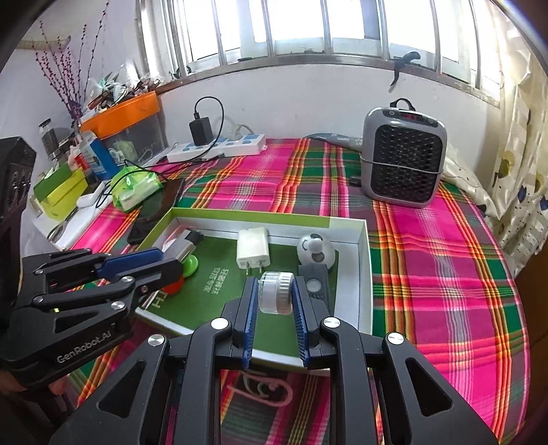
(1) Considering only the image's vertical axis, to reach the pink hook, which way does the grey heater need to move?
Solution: Down.
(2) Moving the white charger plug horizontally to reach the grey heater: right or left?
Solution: Right.
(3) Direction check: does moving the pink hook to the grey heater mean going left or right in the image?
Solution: Right.
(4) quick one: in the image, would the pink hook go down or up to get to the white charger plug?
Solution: Up.
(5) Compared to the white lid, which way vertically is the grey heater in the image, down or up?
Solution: Up.
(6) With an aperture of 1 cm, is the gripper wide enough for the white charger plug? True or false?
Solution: False.
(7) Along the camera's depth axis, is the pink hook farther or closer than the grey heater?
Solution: Closer.
